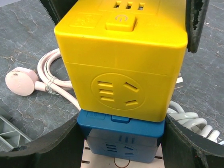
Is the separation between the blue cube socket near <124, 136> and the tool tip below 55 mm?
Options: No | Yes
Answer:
Yes
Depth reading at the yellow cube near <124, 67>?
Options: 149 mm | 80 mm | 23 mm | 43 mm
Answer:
80 mm
